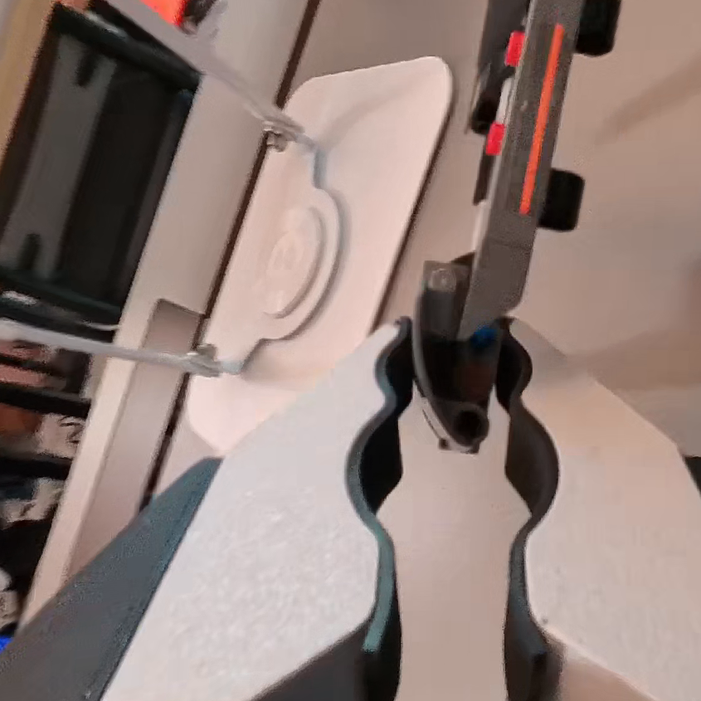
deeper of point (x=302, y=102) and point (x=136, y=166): Point (x=136, y=166)
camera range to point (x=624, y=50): 0.236 m
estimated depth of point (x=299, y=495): 0.089 m
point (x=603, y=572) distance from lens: 0.071 m
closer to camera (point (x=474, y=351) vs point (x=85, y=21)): Point (x=474, y=351)
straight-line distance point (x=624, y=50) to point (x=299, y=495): 0.222 m
